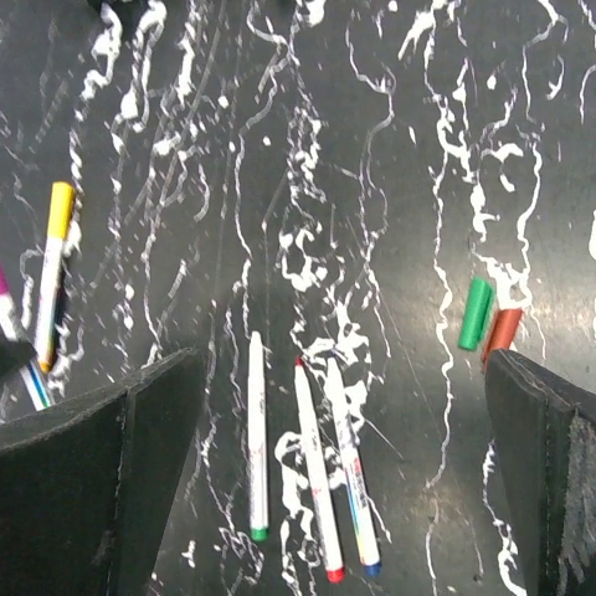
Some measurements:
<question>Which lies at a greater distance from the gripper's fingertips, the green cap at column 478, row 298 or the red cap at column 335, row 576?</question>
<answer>The red cap</answer>
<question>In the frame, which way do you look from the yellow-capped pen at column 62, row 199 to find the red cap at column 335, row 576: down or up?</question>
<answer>Down</answer>
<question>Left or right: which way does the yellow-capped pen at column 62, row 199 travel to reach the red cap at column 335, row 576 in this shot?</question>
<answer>Right</answer>
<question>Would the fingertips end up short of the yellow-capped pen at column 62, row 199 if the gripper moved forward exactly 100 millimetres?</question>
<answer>Yes</answer>
